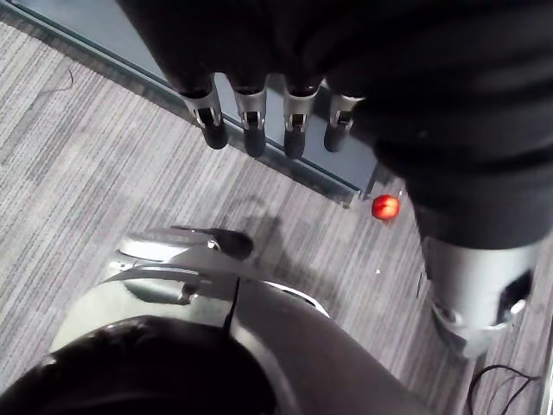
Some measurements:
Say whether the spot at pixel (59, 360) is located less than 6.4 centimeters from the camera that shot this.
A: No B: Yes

A

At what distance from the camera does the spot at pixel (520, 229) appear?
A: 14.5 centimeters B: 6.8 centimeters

B

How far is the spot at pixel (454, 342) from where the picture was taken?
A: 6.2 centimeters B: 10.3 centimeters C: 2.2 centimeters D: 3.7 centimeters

B

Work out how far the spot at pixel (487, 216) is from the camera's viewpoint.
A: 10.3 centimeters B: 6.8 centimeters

B

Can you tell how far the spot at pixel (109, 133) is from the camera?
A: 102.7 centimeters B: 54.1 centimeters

B

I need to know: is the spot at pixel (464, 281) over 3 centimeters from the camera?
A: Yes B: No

A

